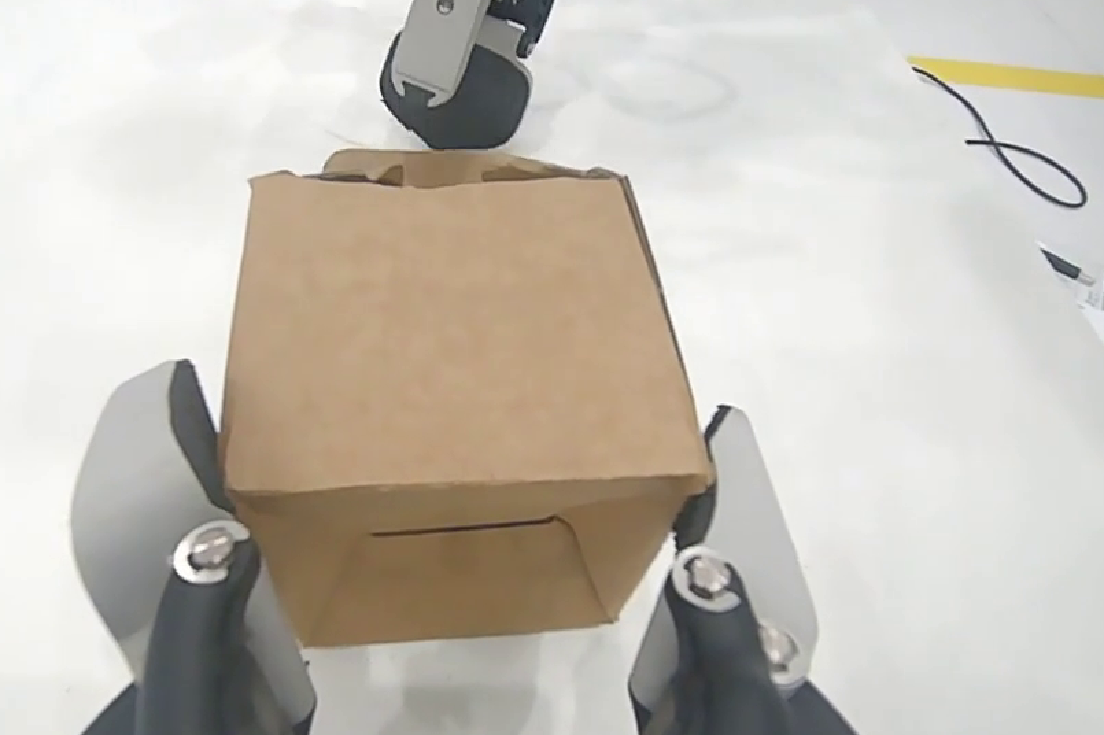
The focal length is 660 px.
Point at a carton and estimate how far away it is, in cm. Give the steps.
Location: (456, 365)
Edges: (222, 407), (686, 373)
Size in pixels = sqrt((686 - 222)**2 + (407 - 373)**2) = 465 px
Actual size ~ 7.9 cm
Distance = focal length * actual size / size in pixels = 660 * 7.9 / 465 = 11.2 cm
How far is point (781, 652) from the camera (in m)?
0.083
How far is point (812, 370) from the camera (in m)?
0.226
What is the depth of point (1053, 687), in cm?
17.0
